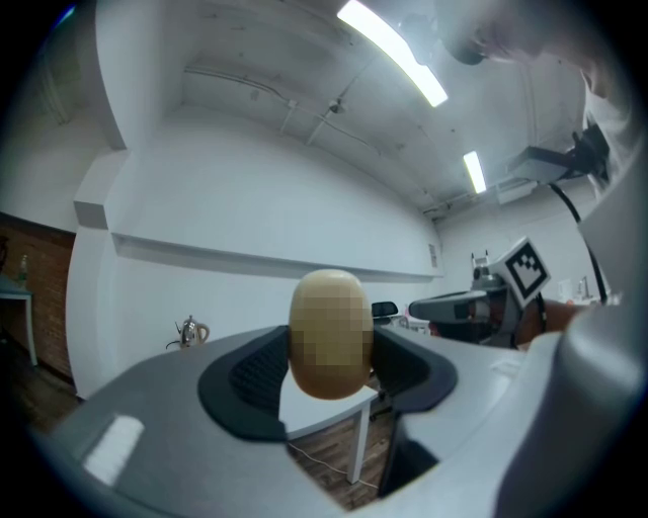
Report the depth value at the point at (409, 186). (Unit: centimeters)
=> about 251.1 cm
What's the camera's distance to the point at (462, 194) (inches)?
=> about 99.8 in
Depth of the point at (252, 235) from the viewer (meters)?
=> about 1.130 m
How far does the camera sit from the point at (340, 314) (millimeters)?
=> about 87 mm
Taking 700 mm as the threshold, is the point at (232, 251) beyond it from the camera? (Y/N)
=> Y
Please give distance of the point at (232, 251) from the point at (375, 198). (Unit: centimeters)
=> about 203.9 cm
